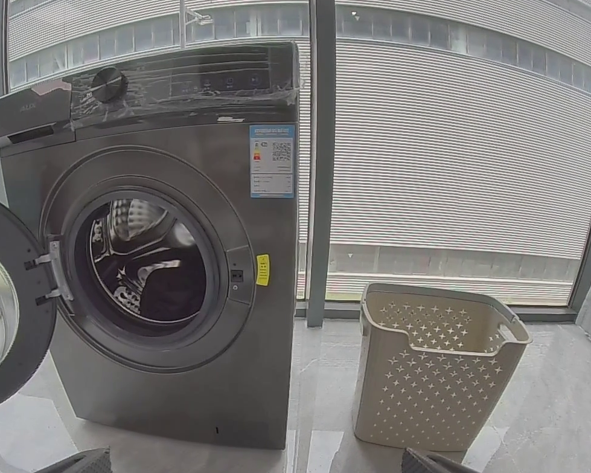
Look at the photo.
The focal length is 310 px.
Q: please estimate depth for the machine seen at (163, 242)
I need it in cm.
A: The depth is 56.5 cm.
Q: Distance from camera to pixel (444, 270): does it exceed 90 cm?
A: Yes.
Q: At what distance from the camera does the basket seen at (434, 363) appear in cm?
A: It's roughly 59.7 cm from the lens.
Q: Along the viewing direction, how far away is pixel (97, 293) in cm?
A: Its depth is about 57.3 cm.
